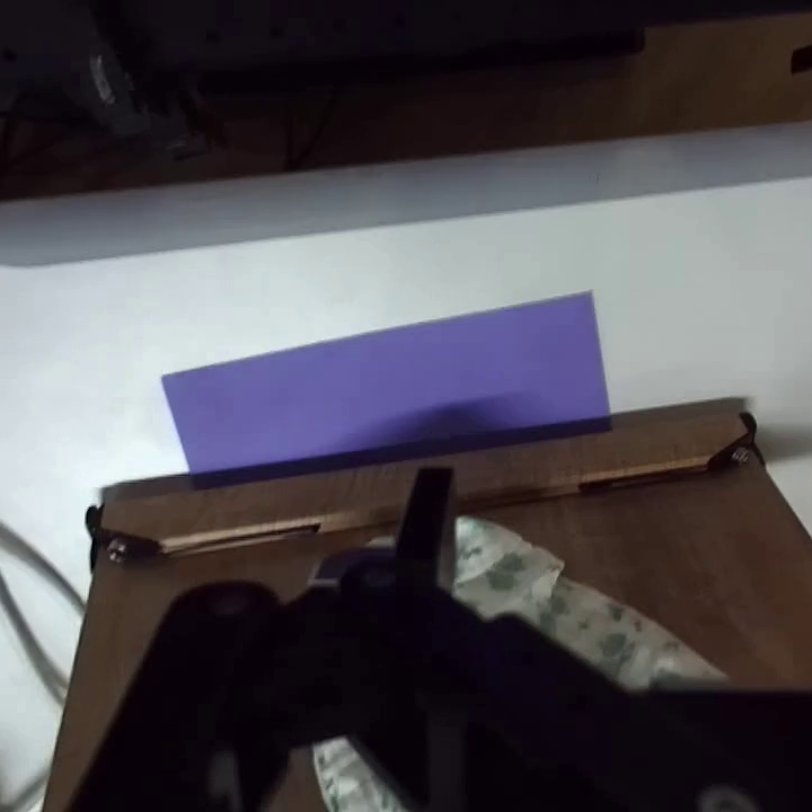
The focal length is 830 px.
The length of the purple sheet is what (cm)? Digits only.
25.4
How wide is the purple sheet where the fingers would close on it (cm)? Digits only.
7.1
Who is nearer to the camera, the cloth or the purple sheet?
cloth
